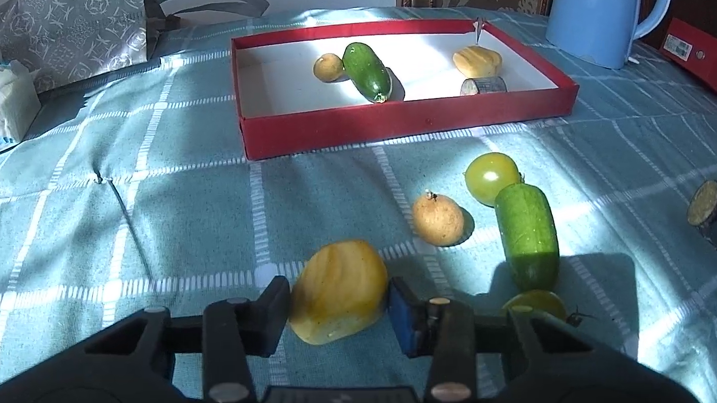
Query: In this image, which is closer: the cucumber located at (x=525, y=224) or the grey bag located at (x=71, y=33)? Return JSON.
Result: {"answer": "cucumber"}
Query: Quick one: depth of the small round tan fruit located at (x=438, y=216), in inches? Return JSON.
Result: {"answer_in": 7.7}
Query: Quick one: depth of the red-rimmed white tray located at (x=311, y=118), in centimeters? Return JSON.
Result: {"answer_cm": 25.0}
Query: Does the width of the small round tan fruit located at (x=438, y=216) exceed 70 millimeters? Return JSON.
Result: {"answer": false}
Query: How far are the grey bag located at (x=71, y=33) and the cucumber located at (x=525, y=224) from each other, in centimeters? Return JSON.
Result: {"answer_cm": 50.5}
